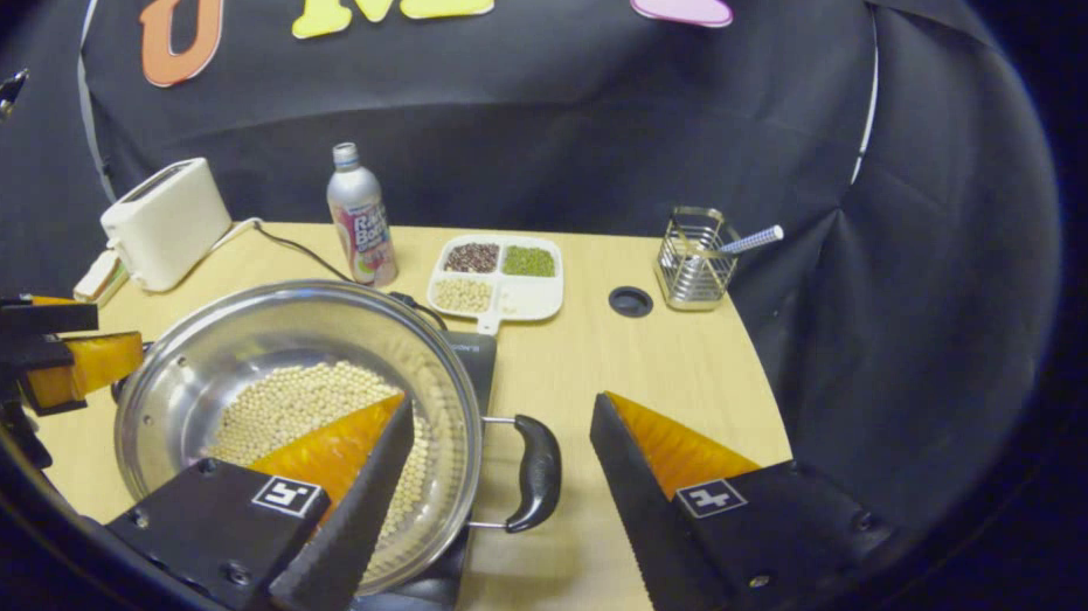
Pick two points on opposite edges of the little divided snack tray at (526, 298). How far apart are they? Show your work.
Actual span ≈ 16.1 cm
Opposite edges: (430, 280), (562, 289)
Apparent span = sqrt((562 - 430)^2 + (289 - 280)^2) = 132 px
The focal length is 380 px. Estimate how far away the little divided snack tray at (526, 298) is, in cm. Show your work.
Depth = focal length * actual span / apparent span = 380 * 16.1 / 132 = 46.3 cm
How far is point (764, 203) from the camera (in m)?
0.568
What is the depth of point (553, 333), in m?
0.387
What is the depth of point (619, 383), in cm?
32.8
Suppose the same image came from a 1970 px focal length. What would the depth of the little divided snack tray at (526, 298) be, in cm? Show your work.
Depth = focal length * actual span / apparent span = 1970 * 16.1 / 132 = 240.3 cm
